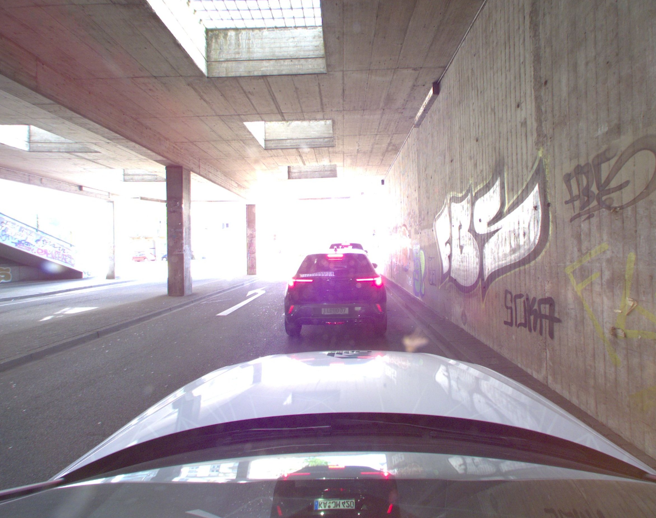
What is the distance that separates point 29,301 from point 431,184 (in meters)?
13.2

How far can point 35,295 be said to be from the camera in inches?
455

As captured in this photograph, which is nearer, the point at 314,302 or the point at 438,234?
the point at 314,302

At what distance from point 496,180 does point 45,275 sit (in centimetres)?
2237

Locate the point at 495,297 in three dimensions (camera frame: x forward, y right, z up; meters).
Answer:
(3.61, 2.31, -0.52)

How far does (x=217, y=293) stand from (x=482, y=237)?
8598mm

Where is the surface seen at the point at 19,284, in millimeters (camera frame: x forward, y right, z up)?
(14191, -14709, -1162)

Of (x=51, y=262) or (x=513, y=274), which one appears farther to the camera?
(x=51, y=262)

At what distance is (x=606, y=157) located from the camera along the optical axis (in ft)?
6.37

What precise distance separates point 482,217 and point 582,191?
169cm

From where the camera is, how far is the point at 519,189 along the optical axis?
117 inches

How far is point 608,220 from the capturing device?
1.95m

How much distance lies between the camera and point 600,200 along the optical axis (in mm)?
1996

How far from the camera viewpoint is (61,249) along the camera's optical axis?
607 inches

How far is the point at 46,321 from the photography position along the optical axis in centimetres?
656

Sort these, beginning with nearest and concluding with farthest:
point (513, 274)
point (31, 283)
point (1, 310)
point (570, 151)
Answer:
point (570, 151) < point (513, 274) < point (1, 310) < point (31, 283)

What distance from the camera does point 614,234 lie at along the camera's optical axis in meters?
1.93

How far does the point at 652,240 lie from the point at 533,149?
4.90ft

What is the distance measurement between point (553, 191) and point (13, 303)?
573 inches

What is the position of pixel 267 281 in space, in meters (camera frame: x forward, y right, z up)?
(13.54, -2.86, -1.04)

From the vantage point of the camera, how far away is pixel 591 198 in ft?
6.83

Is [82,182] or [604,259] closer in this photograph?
[604,259]

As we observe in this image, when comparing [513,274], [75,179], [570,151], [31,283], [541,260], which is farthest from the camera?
[31,283]
